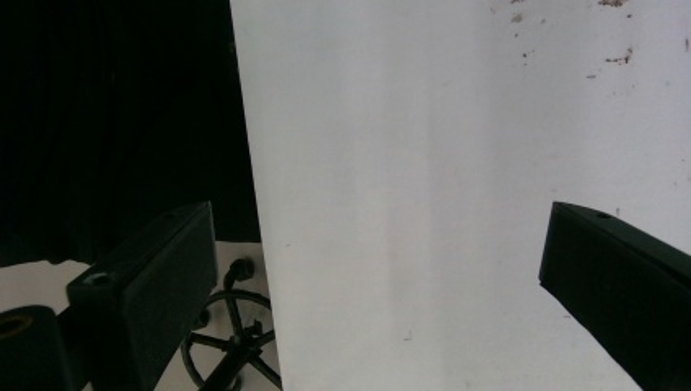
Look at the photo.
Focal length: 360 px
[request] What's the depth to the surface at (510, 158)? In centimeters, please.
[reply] 23
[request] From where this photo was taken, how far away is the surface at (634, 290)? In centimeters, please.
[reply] 7
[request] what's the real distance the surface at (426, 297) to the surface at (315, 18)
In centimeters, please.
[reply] 20
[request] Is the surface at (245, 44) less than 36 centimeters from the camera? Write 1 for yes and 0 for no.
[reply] 1
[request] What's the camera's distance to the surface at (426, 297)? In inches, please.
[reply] 10
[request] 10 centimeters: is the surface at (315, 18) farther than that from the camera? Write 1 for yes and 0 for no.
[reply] 1
